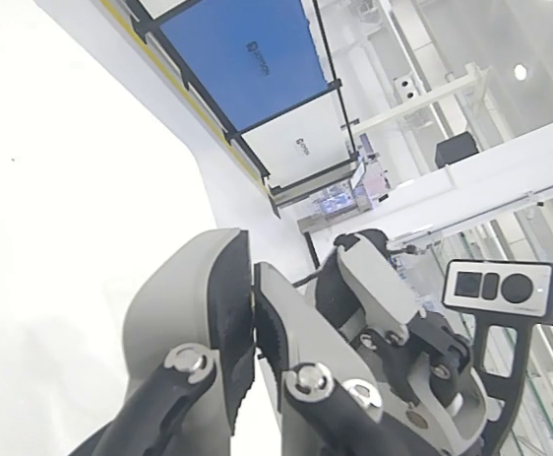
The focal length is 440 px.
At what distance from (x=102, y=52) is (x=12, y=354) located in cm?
164.2

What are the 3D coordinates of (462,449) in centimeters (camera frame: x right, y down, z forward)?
(8.9, 10.8, 21.8)

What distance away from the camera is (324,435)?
8.1 centimetres

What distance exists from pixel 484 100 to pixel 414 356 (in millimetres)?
4701

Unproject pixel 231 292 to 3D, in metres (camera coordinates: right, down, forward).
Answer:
(-0.012, 0.017, 0.114)

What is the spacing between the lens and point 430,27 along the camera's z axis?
4624 millimetres

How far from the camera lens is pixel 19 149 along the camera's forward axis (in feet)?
1.073

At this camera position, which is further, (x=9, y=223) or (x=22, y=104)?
(x=22, y=104)

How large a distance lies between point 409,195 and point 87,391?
10.360ft

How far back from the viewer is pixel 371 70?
14.738 ft

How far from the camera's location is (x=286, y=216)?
11.709 ft

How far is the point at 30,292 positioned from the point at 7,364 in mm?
55

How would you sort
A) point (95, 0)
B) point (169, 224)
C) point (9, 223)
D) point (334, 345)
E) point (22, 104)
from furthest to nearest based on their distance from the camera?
point (95, 0), point (169, 224), point (22, 104), point (9, 223), point (334, 345)

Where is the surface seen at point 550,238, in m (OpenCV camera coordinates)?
(2.511, 0.116, 4.293)

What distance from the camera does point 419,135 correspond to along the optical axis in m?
4.452

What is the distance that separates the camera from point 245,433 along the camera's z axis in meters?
0.528

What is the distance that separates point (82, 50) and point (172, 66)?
71.04 inches

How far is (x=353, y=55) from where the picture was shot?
450.9 cm

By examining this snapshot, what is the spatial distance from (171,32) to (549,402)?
16.305 ft

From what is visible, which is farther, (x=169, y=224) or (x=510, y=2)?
(x=510, y=2)

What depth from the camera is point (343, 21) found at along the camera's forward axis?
4.516m

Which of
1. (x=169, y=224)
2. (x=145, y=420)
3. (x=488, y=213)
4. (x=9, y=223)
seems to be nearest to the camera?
(x=145, y=420)

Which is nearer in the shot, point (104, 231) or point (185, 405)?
point (185, 405)
